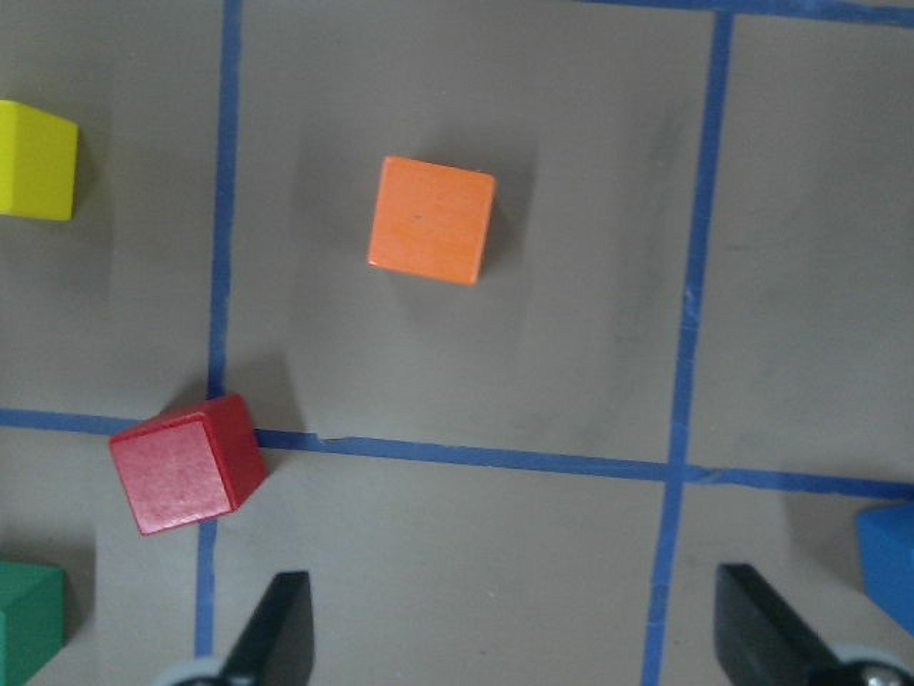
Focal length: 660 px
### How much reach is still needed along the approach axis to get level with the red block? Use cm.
14.2 centimeters

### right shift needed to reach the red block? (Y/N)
N

